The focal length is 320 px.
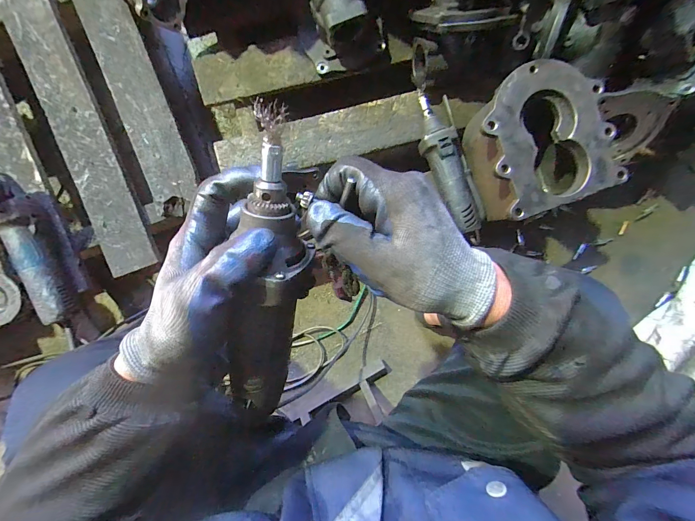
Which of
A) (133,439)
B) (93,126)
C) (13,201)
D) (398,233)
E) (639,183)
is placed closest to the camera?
(398,233)

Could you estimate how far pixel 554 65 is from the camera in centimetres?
50.5

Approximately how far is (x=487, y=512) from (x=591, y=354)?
130mm

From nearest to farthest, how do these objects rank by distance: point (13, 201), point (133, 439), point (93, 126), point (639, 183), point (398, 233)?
point (398, 233), point (133, 439), point (13, 201), point (93, 126), point (639, 183)

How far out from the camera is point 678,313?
74.9cm

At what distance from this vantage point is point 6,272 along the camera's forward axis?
597mm

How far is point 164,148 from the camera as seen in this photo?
0.61m

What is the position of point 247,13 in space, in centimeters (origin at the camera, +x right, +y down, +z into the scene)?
(-19.0, -47.1, 60.6)

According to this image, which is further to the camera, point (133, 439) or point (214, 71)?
point (214, 71)

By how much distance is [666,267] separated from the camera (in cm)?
84.7

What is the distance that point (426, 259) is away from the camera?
0.20 m

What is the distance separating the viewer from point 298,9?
0.60 metres

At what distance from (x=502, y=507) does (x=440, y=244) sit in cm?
18.7

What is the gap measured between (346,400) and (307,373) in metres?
0.12

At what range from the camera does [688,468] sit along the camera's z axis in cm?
22.0

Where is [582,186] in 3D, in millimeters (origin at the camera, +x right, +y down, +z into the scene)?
(391, -124, 530)

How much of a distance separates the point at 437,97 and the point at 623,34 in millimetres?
310

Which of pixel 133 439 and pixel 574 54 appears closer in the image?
pixel 133 439

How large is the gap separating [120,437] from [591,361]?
0.33 metres

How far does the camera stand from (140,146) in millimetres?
608

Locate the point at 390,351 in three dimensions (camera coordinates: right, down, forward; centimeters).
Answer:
(10.6, 22.3, 78.5)

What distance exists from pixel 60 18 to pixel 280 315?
76.8 centimetres

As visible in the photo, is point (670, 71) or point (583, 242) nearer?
point (670, 71)
